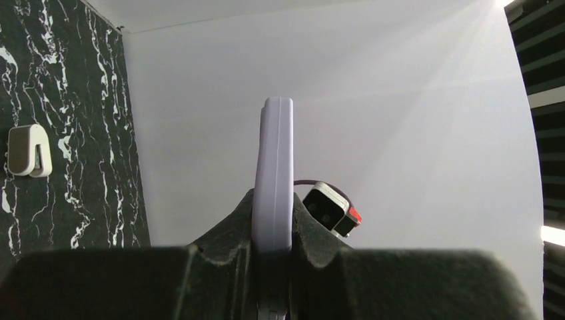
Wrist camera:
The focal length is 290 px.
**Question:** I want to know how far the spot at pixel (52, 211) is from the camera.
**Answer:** 15.7in

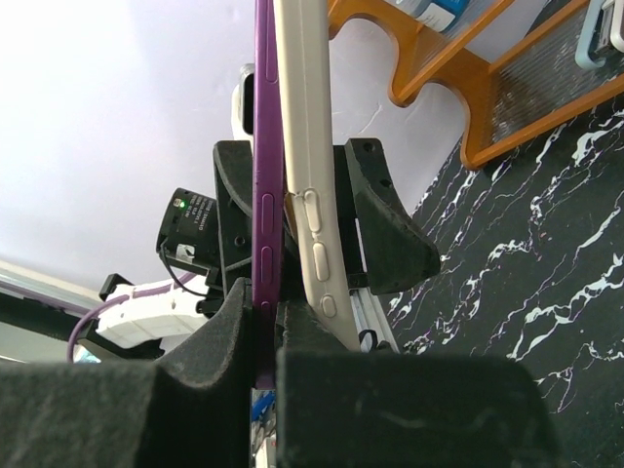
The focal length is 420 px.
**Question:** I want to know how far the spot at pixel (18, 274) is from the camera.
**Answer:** 30.7in

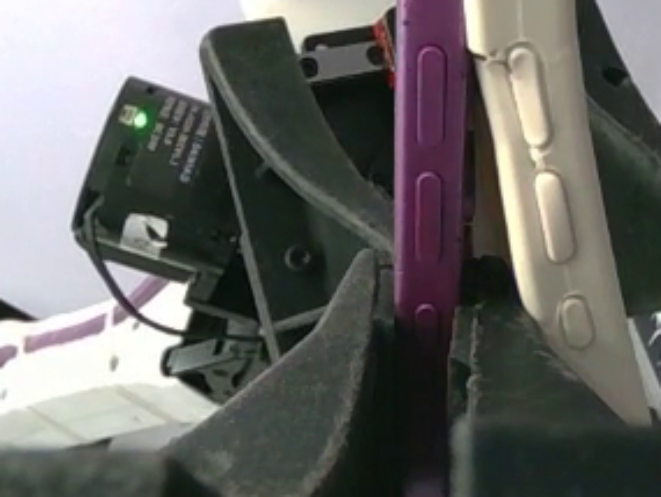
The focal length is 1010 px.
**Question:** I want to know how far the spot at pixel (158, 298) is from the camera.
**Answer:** 17.7in

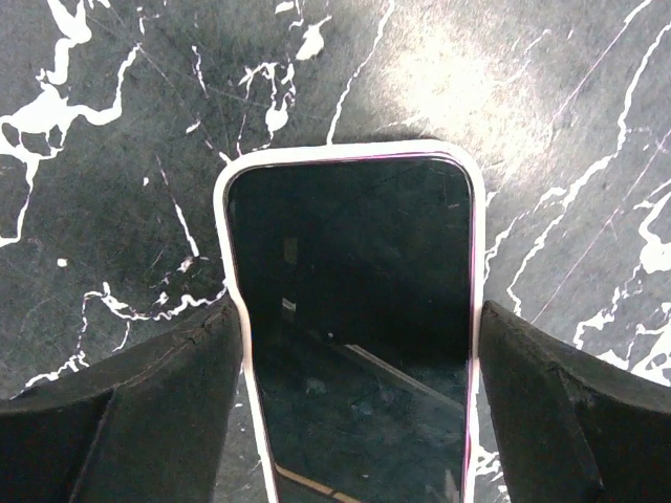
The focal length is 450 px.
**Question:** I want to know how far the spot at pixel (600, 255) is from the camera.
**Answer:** 5.7in

